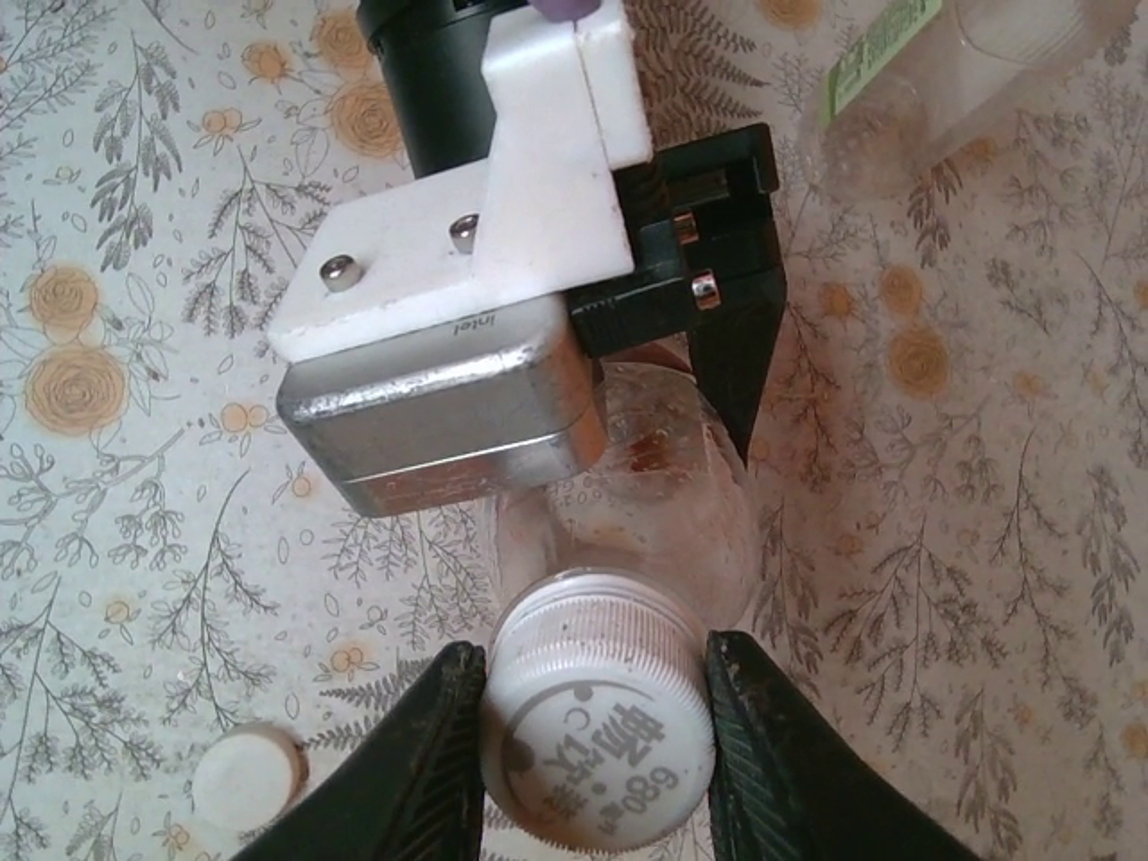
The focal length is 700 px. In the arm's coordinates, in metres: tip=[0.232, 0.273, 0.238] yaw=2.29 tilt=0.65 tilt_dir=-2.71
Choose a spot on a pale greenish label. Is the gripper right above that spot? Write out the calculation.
Pale greenish label: at (879, 54)
Where the gripper would land: (591, 670)
Offset right in the picture ≈ 0.160 m
Offset up in the picture ≈ 0.221 m
Picture right, in the arm's axes = (cos(yaw), sin(yaw)) = (cos(2.29), sin(2.29)) = (-0.659, 0.752)
Picture up, in the arm's axes = (-sin(yaw), cos(yaw)) = (-0.752, -0.659)
Move = offset right · picture right + offset up · picture up = 0.160 · (-0.659, 0.752) + 0.221 · (-0.752, -0.659) = (-0.272, -0.025) m
Goal = tip + move = (0.232, 0.273) + (-0.272, -0.025) = (-0.040, 0.248) m
Length of the move = √((-0.272)² + (-0.025)²) = 0.273 m
Lined up (within 0.02 m)? 0.273 ≥ 0.02, so no
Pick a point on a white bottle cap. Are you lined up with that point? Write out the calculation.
White bottle cap: at (598, 729)
Where the gripper would land: (591, 670)
Offset right in the picture ≈ -0.002 m
Offset up in the picture ≈ -0.005 m
Picture right, in the arm's axes = (cos(yaw), sin(yaw)) = (cos(2.29), sin(2.29)) = (-0.659, 0.752)
Picture up, in the arm's axes = (-sin(yaw), cos(yaw)) = (-0.752, -0.659)
Move = offset right · picture right + offset up · picture up = -0.002 · (-0.659, 0.752) + (-0.005) · (-0.752, -0.659) = (0.005, 0.002) m
Goal = tip + move = (0.232, 0.273) + (0.005, 0.002) = (0.237, 0.275) m
Length of the move = √(0.005² + 0.002²) = 0.005 m
Lined up (within 0.02 m)? 0.005 < 0.02, so yes
